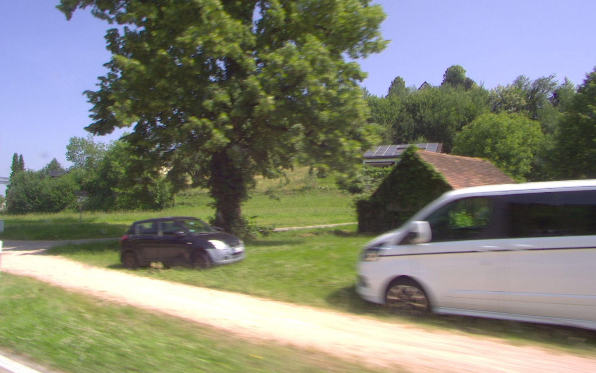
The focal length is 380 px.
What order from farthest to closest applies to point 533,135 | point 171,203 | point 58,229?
point 171,203, point 533,135, point 58,229

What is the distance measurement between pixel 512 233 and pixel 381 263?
1839 mm

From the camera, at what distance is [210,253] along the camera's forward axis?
969 cm

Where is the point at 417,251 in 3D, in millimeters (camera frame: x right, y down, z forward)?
(1771, 933, 5669)

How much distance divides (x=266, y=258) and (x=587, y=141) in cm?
3269

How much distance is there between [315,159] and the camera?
545 inches

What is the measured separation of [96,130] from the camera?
17.3m

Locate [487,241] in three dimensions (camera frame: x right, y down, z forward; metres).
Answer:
(2.53, 0.71, 5.16)

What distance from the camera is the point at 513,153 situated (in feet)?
169

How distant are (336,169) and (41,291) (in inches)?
378

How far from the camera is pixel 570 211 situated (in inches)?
189

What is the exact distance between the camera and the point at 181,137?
14.2m

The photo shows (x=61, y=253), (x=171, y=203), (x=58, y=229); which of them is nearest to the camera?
(x=61, y=253)

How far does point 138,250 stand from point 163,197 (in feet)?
200

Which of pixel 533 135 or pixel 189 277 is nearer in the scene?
pixel 189 277

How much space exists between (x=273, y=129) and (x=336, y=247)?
5719 millimetres

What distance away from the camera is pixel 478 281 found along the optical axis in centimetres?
521

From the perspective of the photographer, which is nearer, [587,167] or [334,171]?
[334,171]

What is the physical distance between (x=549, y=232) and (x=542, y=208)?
0.33 meters

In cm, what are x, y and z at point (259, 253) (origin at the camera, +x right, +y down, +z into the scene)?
(-120, 201, 1153)

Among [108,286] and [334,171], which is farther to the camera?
[334,171]

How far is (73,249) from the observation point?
15467 mm

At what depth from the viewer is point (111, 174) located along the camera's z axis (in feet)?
233
